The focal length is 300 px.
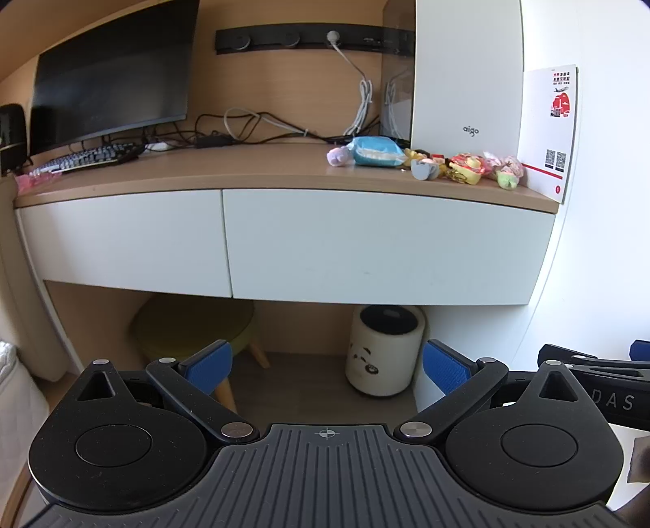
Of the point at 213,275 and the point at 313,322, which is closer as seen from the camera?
the point at 213,275

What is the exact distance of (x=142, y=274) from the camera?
0.427 metres

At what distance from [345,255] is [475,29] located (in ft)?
1.577

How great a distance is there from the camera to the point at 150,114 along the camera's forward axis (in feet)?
2.263

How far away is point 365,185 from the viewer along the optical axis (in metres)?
0.377

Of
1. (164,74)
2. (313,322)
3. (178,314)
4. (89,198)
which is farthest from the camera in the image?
(313,322)

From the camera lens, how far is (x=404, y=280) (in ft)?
1.429

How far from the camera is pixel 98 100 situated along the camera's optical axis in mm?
647

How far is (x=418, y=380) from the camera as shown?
1033mm

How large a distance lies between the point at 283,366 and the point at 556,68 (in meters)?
1.249

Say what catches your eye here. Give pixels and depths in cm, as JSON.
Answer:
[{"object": "keyboard", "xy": [81, 159], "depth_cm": 57.3}, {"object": "desk", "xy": [244, 173], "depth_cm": 37.2}, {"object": "monitor", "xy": [110, 69], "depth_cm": 61.2}]

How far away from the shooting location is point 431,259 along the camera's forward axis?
0.424 meters

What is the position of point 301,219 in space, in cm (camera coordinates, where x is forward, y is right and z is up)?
(39.4, -4.2, 6.2)

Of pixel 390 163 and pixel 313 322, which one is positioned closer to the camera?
pixel 390 163

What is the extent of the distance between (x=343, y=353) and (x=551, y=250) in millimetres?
964

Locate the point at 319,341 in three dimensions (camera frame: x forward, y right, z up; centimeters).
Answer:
(120.8, -5.4, -30.0)

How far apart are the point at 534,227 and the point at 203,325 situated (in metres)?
0.847

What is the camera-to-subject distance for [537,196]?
394 millimetres
